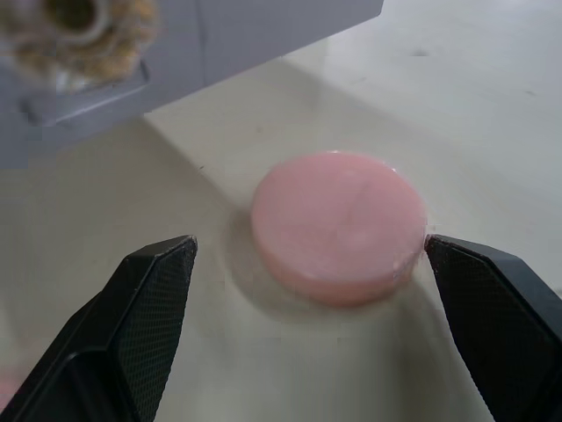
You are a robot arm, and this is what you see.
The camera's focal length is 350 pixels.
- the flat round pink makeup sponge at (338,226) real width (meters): 0.050
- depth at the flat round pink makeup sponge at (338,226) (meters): 0.099
